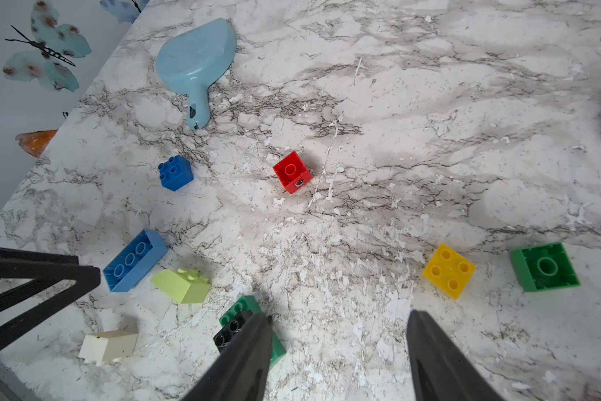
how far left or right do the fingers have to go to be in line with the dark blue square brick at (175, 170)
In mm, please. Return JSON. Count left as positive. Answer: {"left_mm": 202}
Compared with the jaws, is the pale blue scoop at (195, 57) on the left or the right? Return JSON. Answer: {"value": "left"}
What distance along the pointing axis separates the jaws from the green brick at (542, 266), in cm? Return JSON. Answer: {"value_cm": 9.2}
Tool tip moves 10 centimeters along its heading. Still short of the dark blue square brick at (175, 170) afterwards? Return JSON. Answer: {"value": true}
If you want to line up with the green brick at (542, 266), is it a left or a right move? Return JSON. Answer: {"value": "right"}
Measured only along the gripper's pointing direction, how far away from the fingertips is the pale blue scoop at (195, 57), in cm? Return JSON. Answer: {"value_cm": 36.2}
